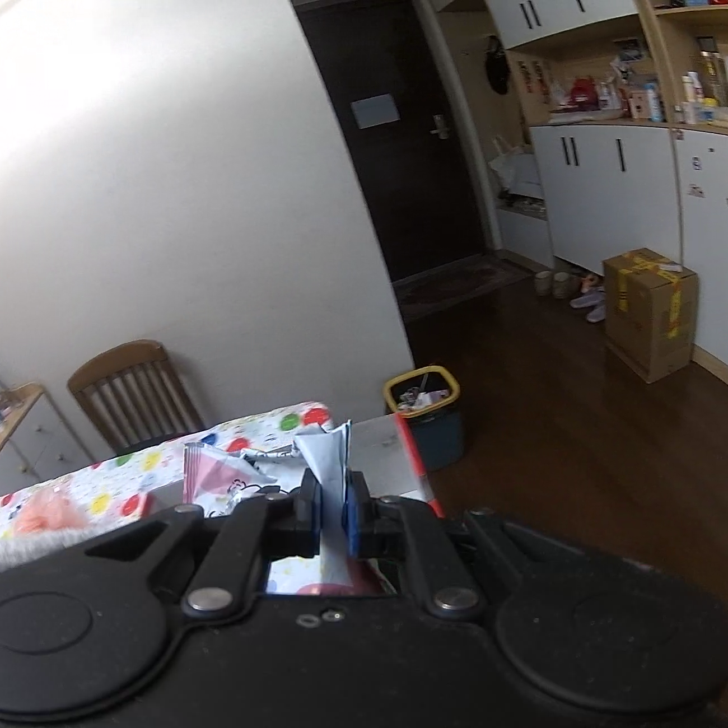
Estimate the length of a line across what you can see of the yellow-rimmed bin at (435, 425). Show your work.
Actual size ≈ 33.7 cm
Edges: (411, 371), (455, 461)
Apparent size = √((455 - 411)² + (461 - 371)²) = 100 px
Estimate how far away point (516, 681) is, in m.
0.042
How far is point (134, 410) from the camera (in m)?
1.294
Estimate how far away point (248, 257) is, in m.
1.160
